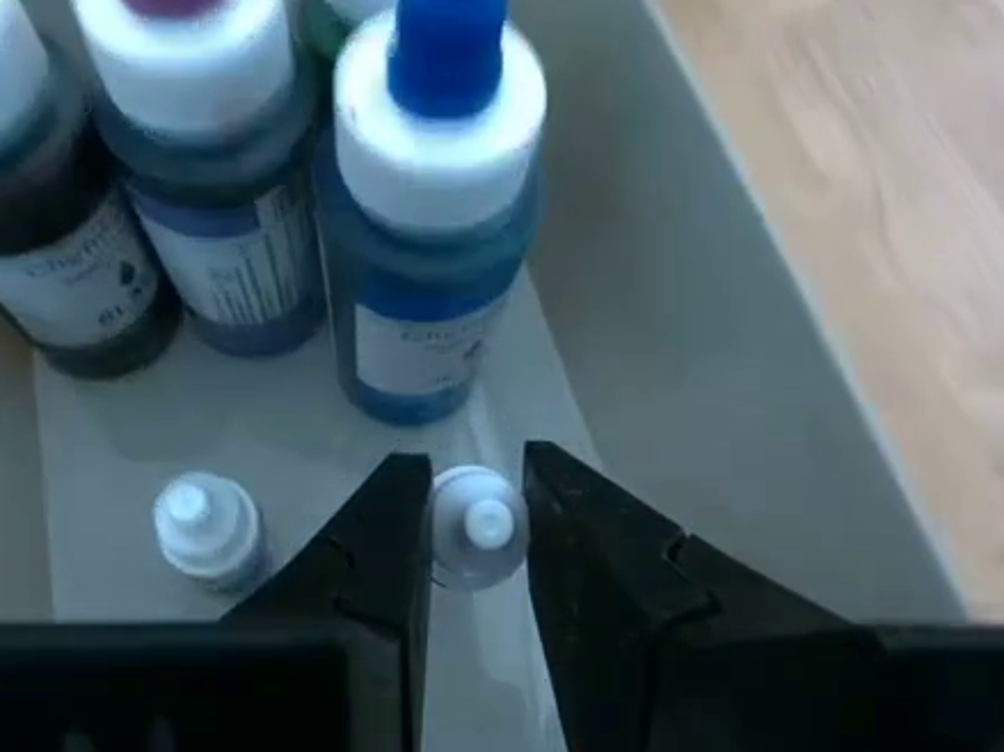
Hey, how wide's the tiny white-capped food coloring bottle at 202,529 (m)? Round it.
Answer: roughly 0.02 meters
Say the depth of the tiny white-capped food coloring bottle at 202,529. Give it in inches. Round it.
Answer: roughly 5 inches
